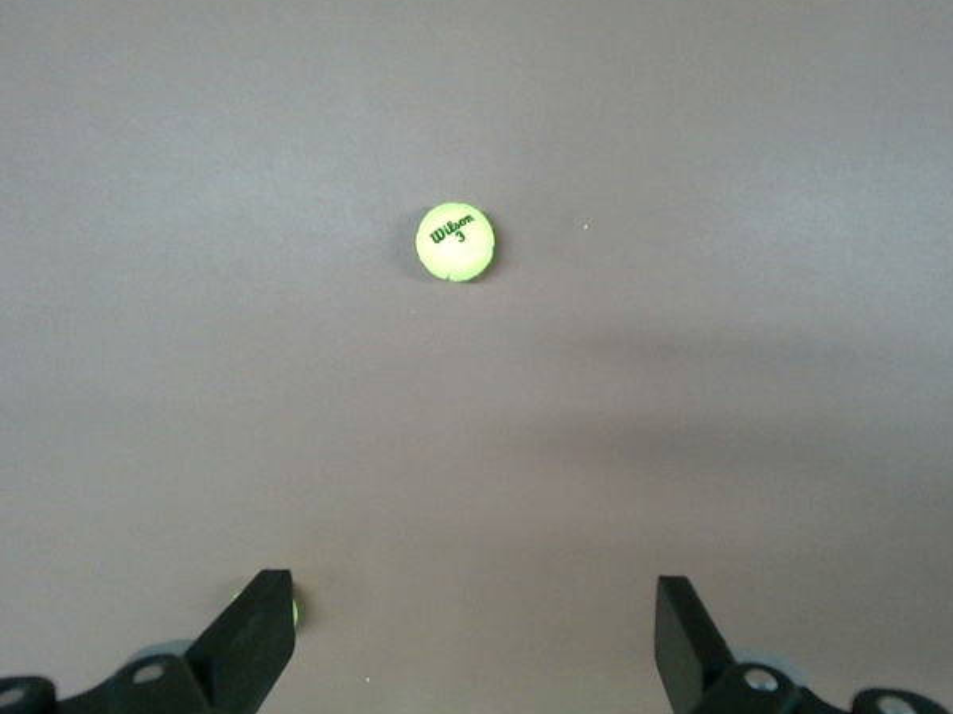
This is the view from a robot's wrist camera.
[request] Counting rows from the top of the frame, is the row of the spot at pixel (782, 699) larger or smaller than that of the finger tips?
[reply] larger
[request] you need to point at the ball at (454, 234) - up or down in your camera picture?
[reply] up
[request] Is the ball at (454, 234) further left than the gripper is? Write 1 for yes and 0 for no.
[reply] 1
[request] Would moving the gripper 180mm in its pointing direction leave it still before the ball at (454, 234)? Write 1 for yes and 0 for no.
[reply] 1
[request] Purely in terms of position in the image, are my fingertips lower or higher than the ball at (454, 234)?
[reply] lower
